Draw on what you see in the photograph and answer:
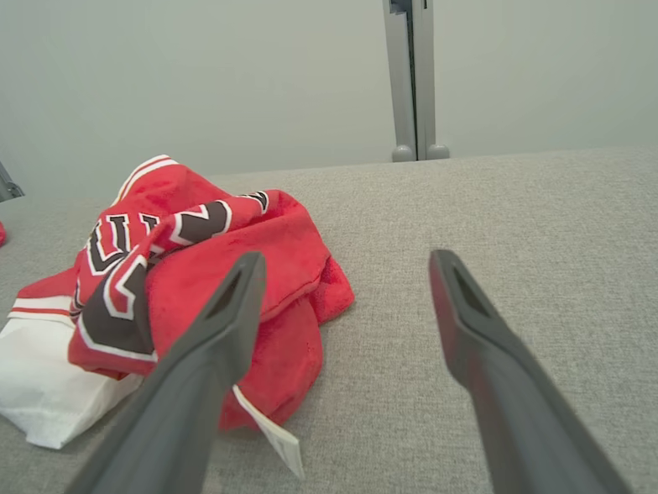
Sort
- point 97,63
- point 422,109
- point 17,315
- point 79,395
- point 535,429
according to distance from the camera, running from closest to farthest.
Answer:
point 535,429 → point 79,395 → point 17,315 → point 422,109 → point 97,63

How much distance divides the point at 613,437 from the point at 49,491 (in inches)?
10.51

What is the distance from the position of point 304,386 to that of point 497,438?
0.471ft

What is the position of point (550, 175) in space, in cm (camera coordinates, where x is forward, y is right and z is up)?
(36.4, 19.9, 6.4)

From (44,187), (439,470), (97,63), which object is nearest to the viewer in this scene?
(439,470)

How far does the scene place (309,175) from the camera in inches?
17.48

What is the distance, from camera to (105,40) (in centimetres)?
76.3

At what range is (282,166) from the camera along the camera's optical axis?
0.857 meters

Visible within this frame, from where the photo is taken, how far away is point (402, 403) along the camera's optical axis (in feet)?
0.676

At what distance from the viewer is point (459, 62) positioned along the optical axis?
0.677 metres

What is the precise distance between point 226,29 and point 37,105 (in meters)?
0.485

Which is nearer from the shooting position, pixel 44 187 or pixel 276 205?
pixel 276 205

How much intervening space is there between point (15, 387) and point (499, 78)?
74.1cm

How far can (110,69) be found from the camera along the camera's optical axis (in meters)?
0.796

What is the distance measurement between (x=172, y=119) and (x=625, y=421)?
86.6 cm

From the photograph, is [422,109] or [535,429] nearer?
[535,429]

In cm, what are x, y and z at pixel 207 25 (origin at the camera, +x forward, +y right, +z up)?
(71.4, -21.5, 39.3)

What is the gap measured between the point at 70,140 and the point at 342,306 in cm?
92.6

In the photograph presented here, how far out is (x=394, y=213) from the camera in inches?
13.42

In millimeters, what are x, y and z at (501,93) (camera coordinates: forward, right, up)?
(694, 298, 263)

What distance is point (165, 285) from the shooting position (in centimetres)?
16.6

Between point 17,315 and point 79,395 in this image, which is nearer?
point 79,395

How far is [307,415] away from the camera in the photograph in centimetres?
21.1
